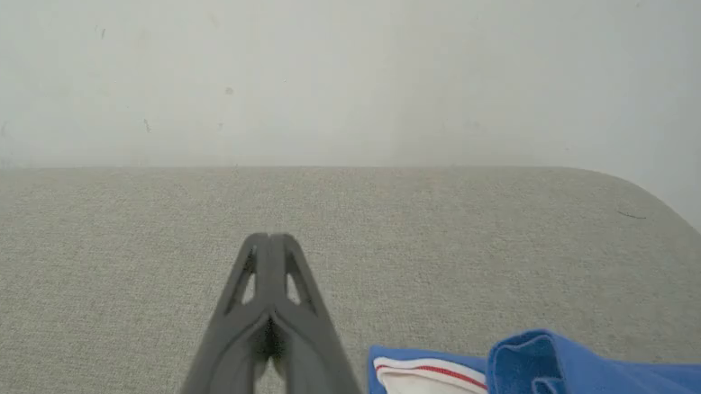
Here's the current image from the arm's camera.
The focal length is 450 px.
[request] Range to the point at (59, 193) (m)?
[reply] approx. 0.386 metres
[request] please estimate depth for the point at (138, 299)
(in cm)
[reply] approx. 27.4 centimetres
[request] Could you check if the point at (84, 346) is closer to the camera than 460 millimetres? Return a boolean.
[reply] true
